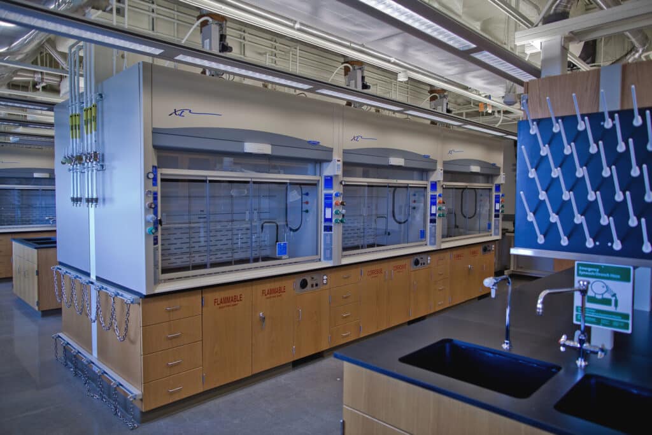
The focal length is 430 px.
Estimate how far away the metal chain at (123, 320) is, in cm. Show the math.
Edges: (123, 299), (118, 340)
Actual size ≈ 30.6 cm
Apparent size = √((123 - 118)² + (340 - 299)²) = 41 px
Distance = focal length × actual size / apparent size = 430 × 30.6 / 41 = 320.9 cm
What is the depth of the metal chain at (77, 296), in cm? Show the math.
Edges: (76, 277), (78, 315)
Actual size ≈ 35.9 cm
Apparent size = √((78 - 76)² + (315 - 277)²) = 38 px
Distance = focal length × actual size / apparent size = 430 × 35.9 / 38 = 406.2 cm
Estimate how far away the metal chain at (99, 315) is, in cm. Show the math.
Edges: (105, 289), (105, 330)
Actual size ≈ 32.9 cm
Apparent size = 330 - 289 = 41 px
Distance = focal length × actual size / apparent size = 430 × 32.9 / 41 = 345.0 cm
